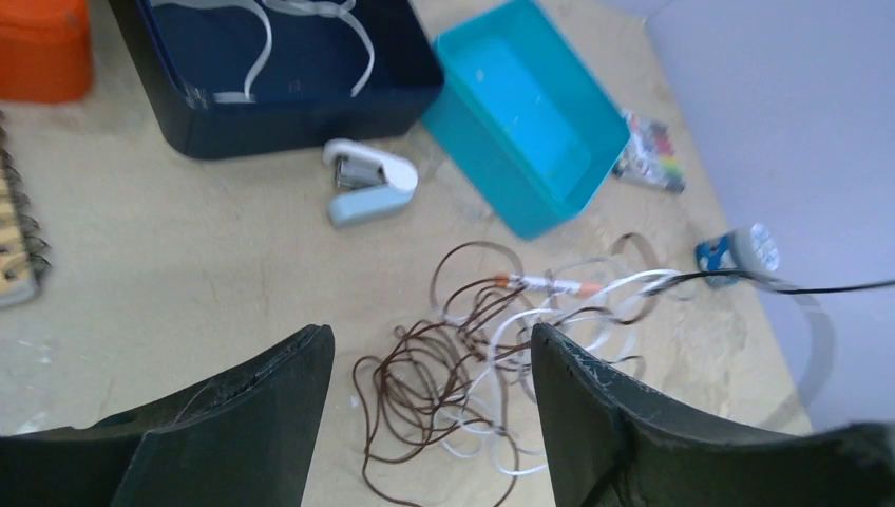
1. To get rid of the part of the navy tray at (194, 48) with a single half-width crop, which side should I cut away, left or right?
left
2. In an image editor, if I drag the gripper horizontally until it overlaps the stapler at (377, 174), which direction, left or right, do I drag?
left
